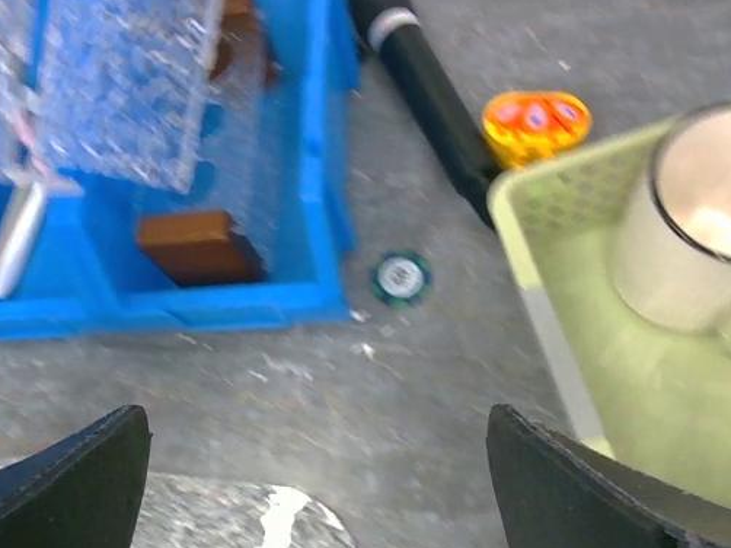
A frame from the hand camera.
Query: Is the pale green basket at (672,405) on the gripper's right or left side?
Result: Right
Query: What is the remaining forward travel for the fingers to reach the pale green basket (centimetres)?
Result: 11.6 cm
